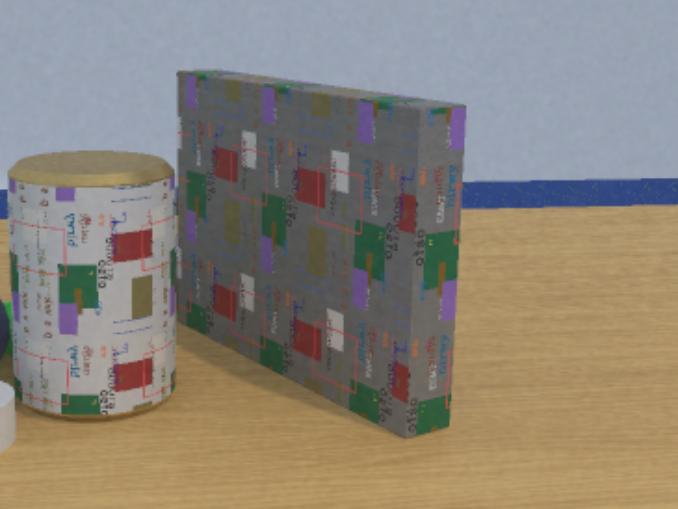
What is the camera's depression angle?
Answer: 14°
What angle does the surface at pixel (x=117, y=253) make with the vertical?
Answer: 0°
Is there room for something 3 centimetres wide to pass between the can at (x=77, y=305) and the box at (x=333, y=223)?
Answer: yes
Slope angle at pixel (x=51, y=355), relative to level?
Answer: 90°
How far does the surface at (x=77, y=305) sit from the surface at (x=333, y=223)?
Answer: 12 centimetres
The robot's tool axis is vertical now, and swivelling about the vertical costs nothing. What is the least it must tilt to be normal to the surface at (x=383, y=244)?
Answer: 90°
